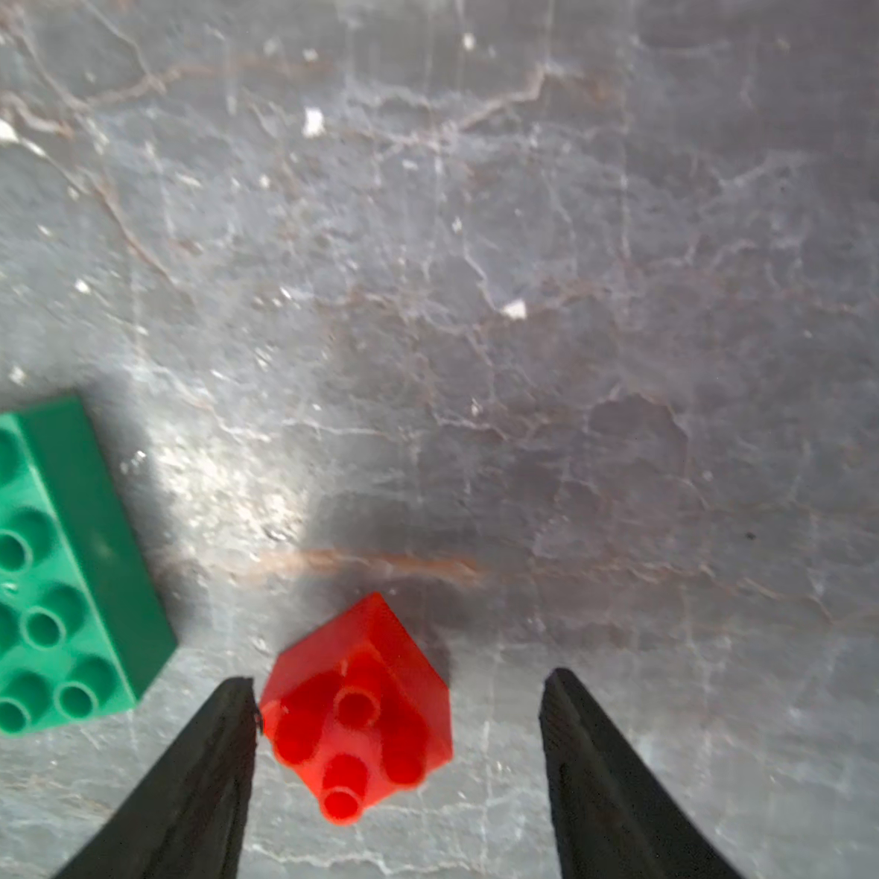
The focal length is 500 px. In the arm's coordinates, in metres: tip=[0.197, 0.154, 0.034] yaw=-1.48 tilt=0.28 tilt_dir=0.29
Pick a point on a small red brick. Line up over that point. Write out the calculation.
Small red brick: at (359, 712)
Where the gripper would land: (399, 692)
Error right in the picture ≈ -0.008 m
Error up in the picture ≈ -0.003 m
Picture right, in the arm's axes = (cos(yaw), sin(yaw)) = (cos(-1.48), sin(-1.48)) = (0.091, -0.996)
Picture up, in the arm's axes = (-sin(yaw), cos(yaw)) = (0.996, 0.091)
Move = error right × picture right + error up × picture up = -0.008 × (0.091, -0.996) + (-0.003) × (0.996, 0.091) = (-0.004, 0.008) m
New position = tip + move = (0.197, 0.154) + (-0.004, 0.008) = (0.193, 0.162) m
Length of the move = √((-0.004)² + 0.008²) = 0.009 m
Lined up already (within 0.02 m)? 0.009 < 0.02, so yes
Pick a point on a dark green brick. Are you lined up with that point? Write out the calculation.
Dark green brick: at (30, 565)
Where the gripper would land: (399, 692)
Error right in the picture ≈ -0.072 m
Error up in the picture ≈ 0.026 m
Picture right, in the arm's axes = (cos(yaw), sin(yaw)) = (cos(-1.48), sin(-1.48)) = (0.091, -0.996)
Picture up, in the arm's axes = (-sin(yaw), cos(yaw)) = (0.996, 0.091)
Move = error right × picture right + error up × picture up = -0.072 × (0.091, -0.996) + 0.026 × (0.996, 0.091) = (0.019, 0.074) m
New position = tip + move = (0.197, 0.154) + (0.019, 0.074) = (0.216, 0.228) m
Length of the move = √(0.019² + 0.074²) = 0.076 m
Lined up (within 0.02 m)? 0.076 ≥ 0.02, so no
